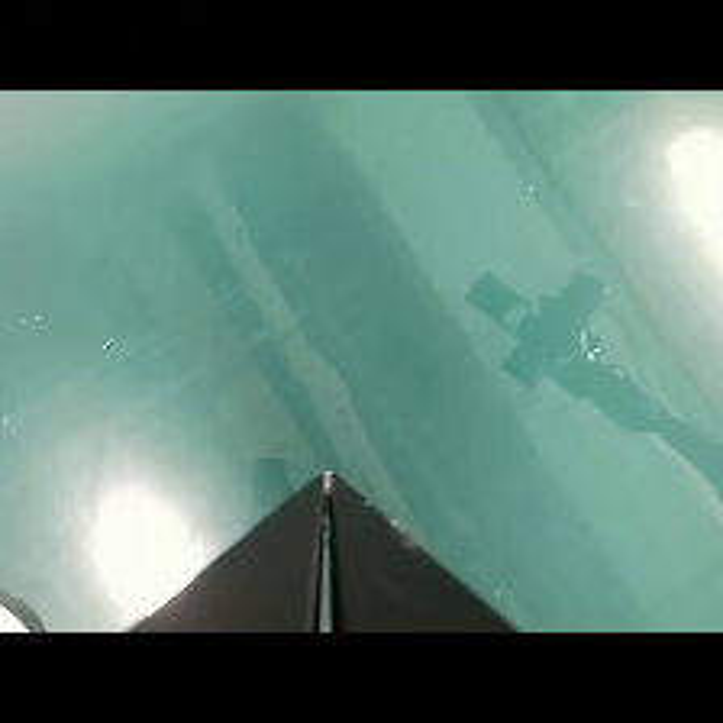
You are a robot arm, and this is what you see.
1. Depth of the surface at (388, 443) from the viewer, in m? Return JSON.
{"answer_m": 0.473}
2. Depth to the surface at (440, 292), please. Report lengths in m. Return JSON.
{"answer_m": 0.492}
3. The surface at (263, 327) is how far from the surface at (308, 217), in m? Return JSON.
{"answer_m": 0.077}
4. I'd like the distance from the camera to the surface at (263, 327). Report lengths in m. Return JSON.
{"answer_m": 0.480}
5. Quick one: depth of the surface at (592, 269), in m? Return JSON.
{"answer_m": 0.502}
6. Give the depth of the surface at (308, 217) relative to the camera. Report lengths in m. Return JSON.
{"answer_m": 0.494}
